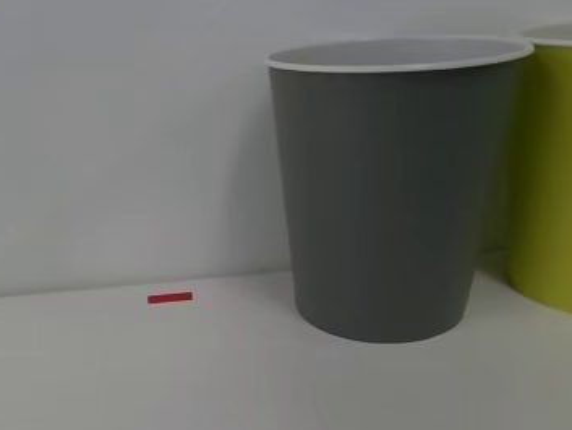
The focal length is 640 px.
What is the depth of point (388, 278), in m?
0.507
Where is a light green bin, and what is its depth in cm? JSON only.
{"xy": [563, 177], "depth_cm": 52.6}
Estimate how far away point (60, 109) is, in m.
0.599
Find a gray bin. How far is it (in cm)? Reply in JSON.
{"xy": [391, 190], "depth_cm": 46.4}
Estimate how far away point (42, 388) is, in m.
0.510
